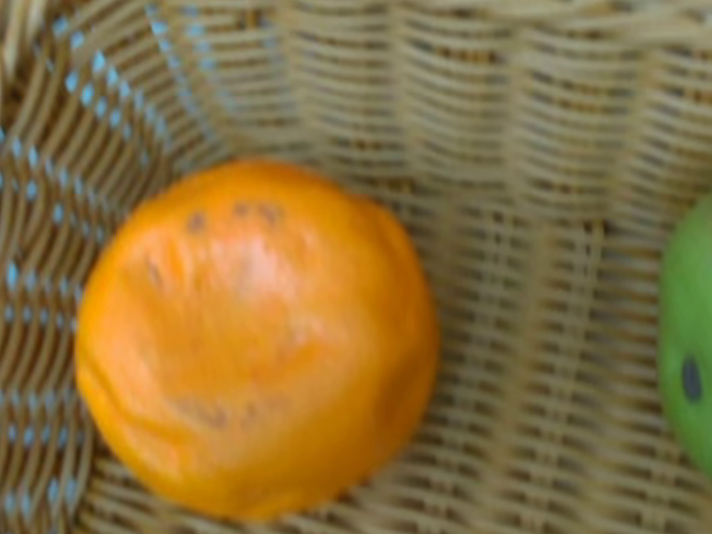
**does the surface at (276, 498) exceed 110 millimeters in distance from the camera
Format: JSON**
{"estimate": true}

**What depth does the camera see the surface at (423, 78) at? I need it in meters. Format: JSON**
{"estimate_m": 0.203}

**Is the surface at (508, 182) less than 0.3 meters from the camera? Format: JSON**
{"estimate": true}

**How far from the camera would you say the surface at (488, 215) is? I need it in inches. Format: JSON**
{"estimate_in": 9.0}

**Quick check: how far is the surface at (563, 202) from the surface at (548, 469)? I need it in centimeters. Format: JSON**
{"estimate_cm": 6.2}

